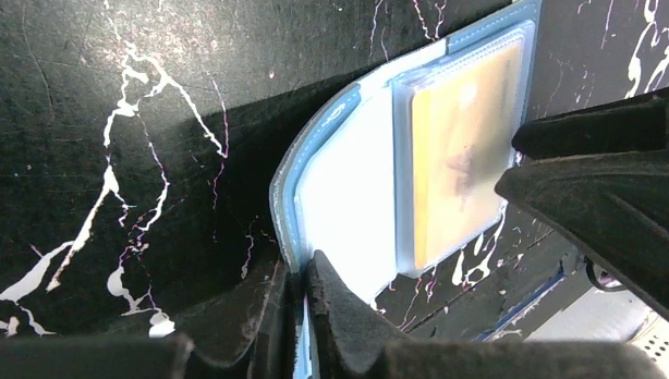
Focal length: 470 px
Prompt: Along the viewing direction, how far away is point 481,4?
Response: 7.0 in

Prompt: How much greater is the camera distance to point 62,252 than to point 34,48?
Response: 0.9 in

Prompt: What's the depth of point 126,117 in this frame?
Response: 4.4 in

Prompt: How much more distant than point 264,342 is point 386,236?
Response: 4.5 in

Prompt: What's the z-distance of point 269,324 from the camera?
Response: 3.3 in

